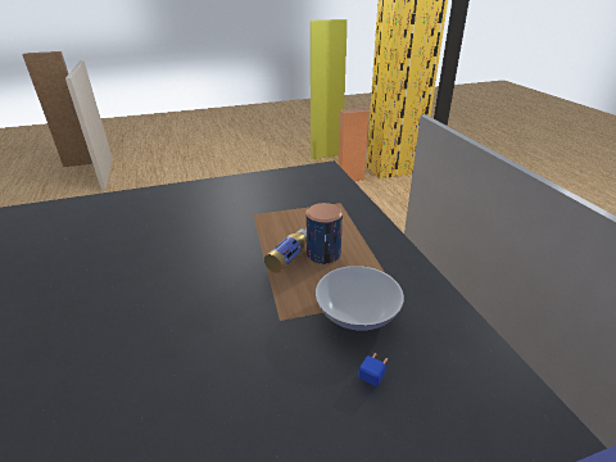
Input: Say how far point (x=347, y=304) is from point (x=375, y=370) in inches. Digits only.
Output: 6.5
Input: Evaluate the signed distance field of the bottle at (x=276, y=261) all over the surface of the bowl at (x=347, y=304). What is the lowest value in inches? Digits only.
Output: 4.0
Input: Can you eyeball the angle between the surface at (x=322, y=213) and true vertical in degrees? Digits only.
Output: 88
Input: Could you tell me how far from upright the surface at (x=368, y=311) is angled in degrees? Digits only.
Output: 90
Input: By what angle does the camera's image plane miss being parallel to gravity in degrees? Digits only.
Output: 33
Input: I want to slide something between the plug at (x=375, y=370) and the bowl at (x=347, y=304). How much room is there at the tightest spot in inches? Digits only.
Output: 1.5
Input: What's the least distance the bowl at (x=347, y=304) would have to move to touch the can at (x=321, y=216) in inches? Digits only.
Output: 2.7
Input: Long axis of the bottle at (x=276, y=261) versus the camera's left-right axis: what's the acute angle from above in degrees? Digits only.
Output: 59
